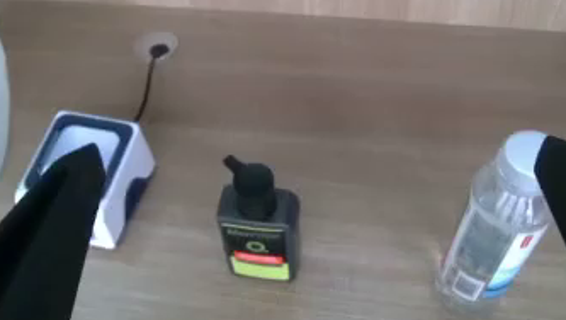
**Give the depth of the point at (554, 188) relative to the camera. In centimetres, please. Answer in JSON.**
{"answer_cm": 11.0}

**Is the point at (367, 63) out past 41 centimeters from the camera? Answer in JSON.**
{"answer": true}

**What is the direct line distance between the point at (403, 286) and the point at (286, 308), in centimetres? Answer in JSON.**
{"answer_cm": 10.9}

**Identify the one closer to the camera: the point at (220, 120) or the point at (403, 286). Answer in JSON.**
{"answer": "point at (403, 286)"}

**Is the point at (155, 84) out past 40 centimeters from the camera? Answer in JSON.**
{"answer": true}

